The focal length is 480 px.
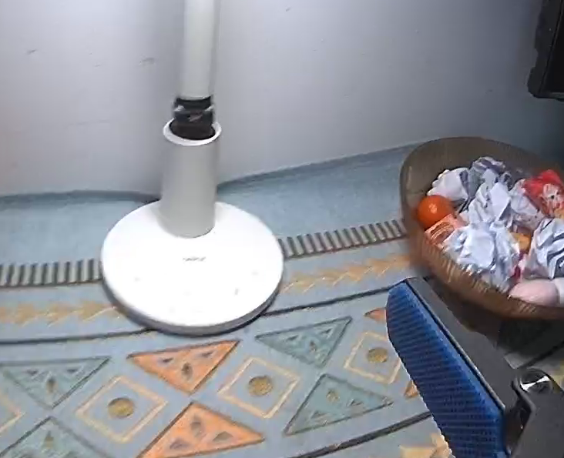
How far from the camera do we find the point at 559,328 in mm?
419

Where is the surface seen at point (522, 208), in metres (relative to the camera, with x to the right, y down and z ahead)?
(0.258, -0.010, 0.460)

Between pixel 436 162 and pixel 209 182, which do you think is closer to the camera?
pixel 209 182

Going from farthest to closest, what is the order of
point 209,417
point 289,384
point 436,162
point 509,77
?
1. point 509,77
2. point 436,162
3. point 289,384
4. point 209,417

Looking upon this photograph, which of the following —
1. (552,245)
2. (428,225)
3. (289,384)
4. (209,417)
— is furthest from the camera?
(428,225)

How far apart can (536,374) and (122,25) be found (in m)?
0.391

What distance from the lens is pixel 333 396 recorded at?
13.54 inches

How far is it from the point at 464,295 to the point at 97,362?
0.988 ft

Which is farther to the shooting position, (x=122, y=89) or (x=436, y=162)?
(x=436, y=162)

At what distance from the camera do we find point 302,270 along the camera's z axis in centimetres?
44.3

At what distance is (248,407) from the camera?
1.065 feet

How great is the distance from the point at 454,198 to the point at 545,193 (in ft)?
0.329

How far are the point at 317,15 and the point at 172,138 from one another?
0.620 feet

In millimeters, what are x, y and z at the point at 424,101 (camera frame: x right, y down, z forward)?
(176, -144, 537)

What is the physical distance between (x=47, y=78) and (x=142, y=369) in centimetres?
26.2

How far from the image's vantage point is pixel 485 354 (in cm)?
8.6

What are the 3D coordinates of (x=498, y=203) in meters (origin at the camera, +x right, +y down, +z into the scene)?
(0.216, -0.016, 0.436)

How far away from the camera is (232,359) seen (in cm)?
35.5

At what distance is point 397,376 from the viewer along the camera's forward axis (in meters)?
0.364

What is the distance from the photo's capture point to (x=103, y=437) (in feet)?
0.927

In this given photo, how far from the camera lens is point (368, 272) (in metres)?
0.452

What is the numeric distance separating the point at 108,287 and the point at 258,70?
24.4 centimetres

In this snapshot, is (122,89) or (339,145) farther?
(339,145)
